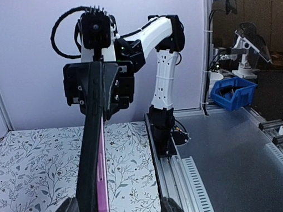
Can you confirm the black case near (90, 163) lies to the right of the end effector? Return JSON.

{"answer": false}

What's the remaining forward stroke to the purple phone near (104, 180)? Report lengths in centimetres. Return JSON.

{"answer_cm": 2.1}

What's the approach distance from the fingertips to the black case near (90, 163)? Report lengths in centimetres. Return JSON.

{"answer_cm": 2.9}

